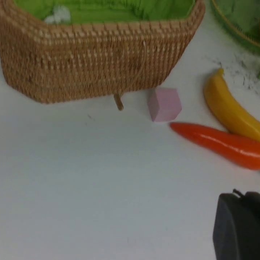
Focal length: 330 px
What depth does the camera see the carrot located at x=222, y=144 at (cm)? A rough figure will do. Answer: 48 centimetres
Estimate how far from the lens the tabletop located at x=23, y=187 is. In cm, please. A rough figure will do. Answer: 39 centimetres
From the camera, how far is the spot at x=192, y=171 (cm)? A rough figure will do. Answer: 48 centimetres
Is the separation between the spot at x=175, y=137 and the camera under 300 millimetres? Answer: no
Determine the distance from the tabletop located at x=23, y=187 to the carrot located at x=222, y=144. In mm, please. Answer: 279 millimetres
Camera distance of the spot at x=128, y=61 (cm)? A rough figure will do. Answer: 42 centimetres
